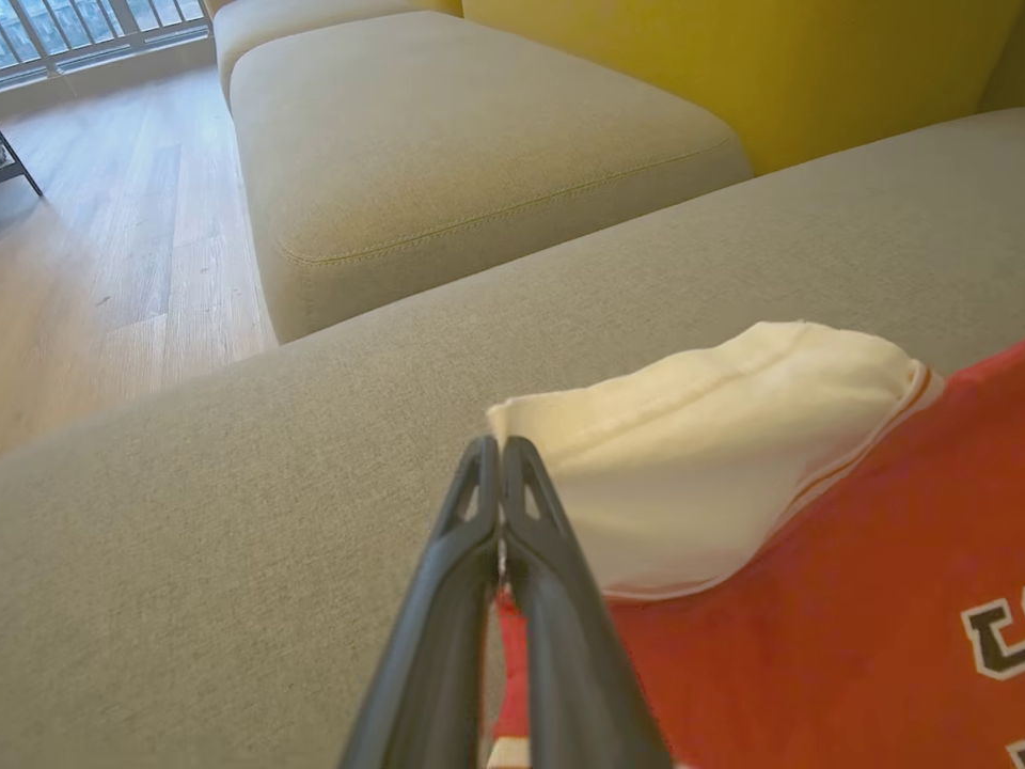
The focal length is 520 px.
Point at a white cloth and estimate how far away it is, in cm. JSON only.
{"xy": [700, 426], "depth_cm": 12.6}
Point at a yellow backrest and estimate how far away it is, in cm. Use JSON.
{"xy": [776, 53], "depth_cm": 57.0}
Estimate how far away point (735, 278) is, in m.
0.310
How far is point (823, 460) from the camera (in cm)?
14.8
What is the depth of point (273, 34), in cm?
135.1
